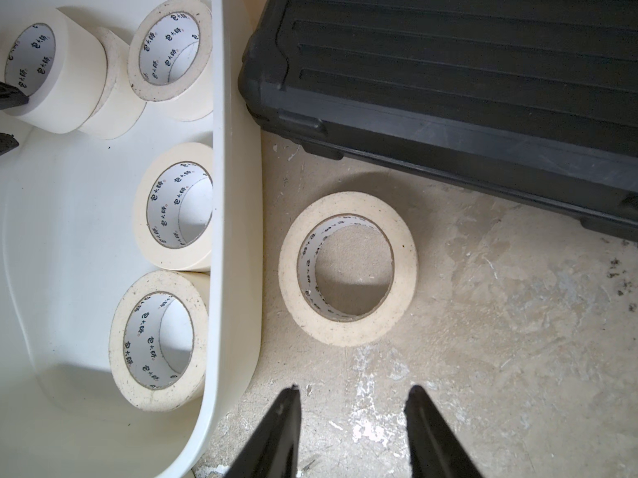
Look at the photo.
- How much should the claw move across and up or down to aim at the roll at (341,210)? In centimeters, please.
= 0.8 to the left; 1.1 up
- How far does the TCP still need to travel forward to reach the level of the black case at (572,107)? In centimeters, please. Leave out the unit.
= 11.0
- My fingers vs the black case at (572,107): how far apart, left to right? In centimeters, please.
= 12.4 to the right
- How far forward, along the gripper's axis, is the roll at (341,210) from the tips of the jaws? In centimeters, please. Leave out the unit.
= 15.0
